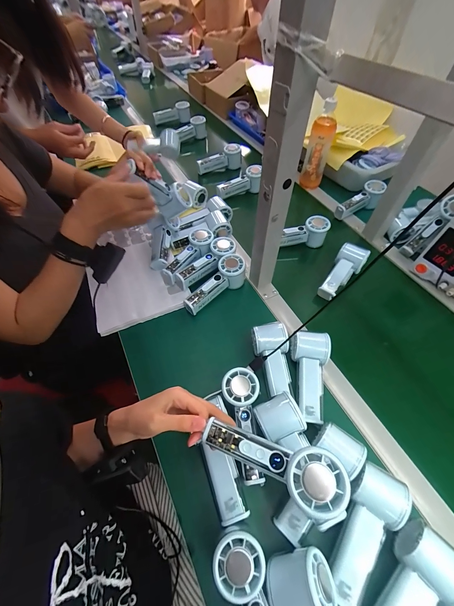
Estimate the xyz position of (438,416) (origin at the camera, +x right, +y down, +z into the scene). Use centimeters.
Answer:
(58.4, 31.3, 70.5)

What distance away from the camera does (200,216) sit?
26.46 inches

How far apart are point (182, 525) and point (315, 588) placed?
0.579 ft

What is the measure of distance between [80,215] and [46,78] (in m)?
0.607

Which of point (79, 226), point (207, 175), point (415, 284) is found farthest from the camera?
point (207, 175)

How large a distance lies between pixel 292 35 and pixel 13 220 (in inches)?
19.03

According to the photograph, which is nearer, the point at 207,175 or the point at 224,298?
the point at 224,298

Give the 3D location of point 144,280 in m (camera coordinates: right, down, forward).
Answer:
(-0.181, -0.050, 0.561)

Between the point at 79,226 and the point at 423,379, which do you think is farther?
the point at 423,379

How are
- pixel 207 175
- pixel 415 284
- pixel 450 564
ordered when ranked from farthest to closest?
1. pixel 207 175
2. pixel 415 284
3. pixel 450 564

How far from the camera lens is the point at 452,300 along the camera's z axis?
0.554 m

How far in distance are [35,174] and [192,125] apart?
678 millimetres

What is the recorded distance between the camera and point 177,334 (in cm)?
54.3

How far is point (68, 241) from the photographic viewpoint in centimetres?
40.2

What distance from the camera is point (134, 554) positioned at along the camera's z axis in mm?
443

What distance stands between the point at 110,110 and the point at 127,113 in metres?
0.083

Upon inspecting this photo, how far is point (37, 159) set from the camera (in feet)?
1.844

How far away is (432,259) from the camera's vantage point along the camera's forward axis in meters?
0.553

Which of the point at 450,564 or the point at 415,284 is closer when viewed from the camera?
the point at 450,564

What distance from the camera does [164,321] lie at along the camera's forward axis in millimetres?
539

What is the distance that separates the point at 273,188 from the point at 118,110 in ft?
4.545

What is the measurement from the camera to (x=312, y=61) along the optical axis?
0.862 feet

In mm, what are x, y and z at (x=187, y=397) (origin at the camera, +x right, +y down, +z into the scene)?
(-49, 118, 318)
